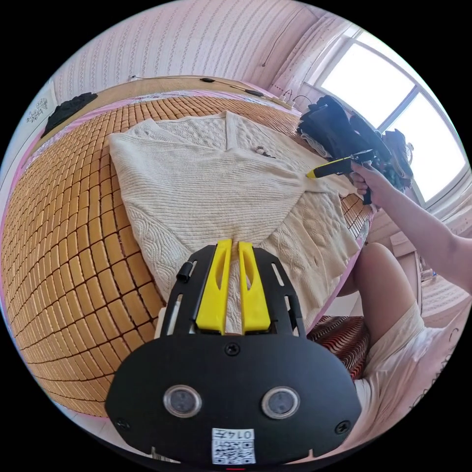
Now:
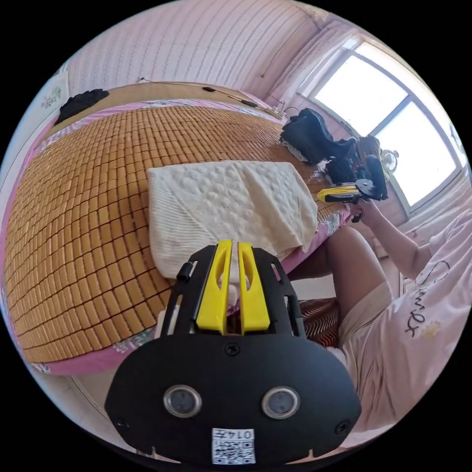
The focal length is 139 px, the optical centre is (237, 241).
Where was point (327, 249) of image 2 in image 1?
[358, 265]
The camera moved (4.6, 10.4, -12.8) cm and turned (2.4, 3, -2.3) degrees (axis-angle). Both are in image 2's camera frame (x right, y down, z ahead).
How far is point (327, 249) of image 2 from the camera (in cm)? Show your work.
Match in image 1: (358, 265)
Lens distortion: too large to triangulate
Depth by eye ≈ 61.8 cm
